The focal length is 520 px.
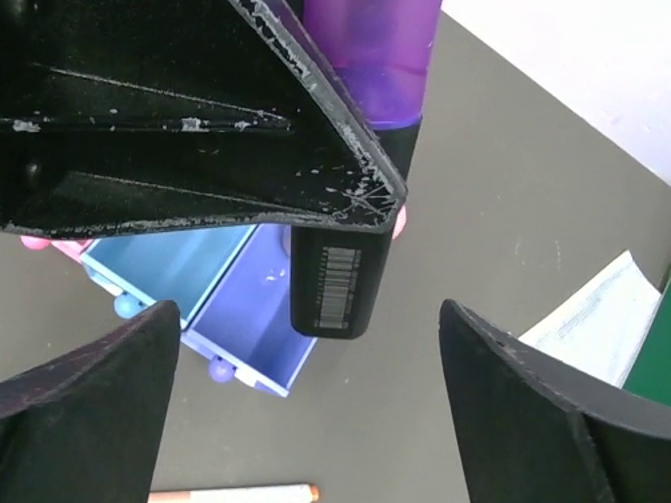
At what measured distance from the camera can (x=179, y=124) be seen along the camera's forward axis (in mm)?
90

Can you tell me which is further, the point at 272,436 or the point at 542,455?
the point at 272,436

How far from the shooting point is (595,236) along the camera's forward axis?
21.52 inches

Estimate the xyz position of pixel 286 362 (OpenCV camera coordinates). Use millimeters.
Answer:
(-34, 77, 364)

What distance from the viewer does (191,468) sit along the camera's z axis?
371mm

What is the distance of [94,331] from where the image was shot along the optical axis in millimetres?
365

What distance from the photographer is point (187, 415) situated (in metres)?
0.376

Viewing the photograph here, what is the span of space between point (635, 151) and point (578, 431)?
23.95 inches

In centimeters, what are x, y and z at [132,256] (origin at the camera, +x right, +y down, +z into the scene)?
(-14.9, 0.4, 38.0)

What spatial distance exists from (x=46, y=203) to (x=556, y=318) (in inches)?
19.50

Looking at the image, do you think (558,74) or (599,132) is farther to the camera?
(599,132)

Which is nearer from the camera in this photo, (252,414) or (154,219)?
(154,219)

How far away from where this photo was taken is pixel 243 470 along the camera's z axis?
1.255 feet

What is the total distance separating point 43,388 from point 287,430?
33.6 centimetres

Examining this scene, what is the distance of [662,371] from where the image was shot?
48.3 centimetres

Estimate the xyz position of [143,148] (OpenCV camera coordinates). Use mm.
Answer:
(-36, -19, 98)

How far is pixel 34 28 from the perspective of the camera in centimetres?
8.0

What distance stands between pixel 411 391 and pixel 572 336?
7.12 inches

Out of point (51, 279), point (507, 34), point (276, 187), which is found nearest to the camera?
point (276, 187)

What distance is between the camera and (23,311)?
13.87 inches

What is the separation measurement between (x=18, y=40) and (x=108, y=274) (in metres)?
0.246

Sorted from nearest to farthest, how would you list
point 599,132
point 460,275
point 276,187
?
point 276,187 → point 460,275 → point 599,132

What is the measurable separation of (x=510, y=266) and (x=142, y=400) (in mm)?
441
